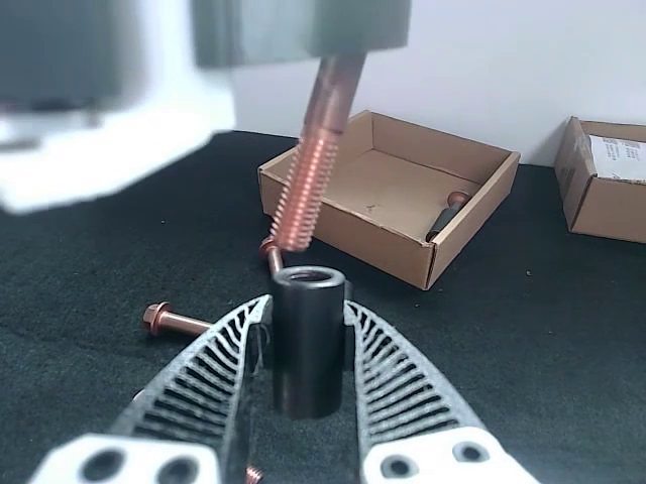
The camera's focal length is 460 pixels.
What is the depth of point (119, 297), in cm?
30.7
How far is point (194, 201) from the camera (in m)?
0.398
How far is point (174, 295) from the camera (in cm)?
30.7
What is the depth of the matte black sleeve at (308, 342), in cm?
12.6
